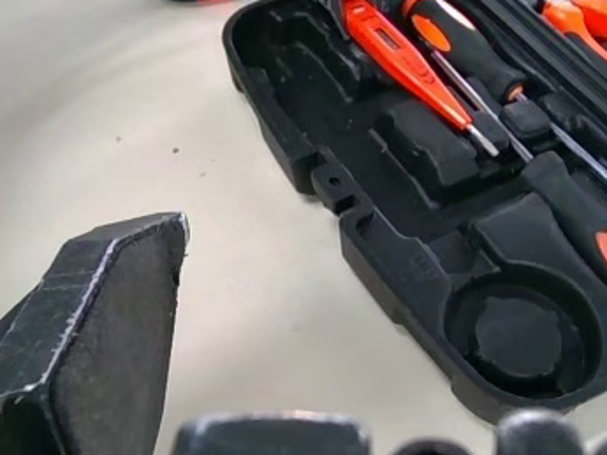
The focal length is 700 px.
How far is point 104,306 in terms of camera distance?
0.072m

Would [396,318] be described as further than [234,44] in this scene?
No

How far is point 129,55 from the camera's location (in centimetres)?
35.7

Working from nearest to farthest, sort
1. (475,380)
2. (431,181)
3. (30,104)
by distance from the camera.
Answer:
(475,380) < (431,181) < (30,104)

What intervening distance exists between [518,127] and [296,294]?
120 millimetres

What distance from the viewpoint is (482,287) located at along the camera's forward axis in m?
0.256

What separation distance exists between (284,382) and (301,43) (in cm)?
17.1

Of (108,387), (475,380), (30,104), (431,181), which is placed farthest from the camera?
(30,104)

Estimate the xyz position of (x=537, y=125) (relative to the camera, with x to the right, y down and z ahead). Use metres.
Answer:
(0.102, -0.045, 0.296)

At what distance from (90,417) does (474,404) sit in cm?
19.1

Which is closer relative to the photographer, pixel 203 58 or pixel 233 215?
pixel 233 215

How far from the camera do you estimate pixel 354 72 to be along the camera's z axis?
0.321 m

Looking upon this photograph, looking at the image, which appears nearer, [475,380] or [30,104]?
[475,380]

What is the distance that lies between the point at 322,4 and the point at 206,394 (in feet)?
0.602

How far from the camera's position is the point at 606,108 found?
0.983 feet

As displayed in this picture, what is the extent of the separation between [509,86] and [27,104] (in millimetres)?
224

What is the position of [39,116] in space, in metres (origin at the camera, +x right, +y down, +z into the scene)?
(-0.121, -0.052, 0.332)

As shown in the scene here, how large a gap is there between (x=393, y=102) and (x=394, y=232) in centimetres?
8.4

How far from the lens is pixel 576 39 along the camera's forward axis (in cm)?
32.6

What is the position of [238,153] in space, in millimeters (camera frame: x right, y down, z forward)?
(-29, -34, 318)

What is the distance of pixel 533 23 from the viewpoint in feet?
1.082

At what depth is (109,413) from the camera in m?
0.071

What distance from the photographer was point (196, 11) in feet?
1.243
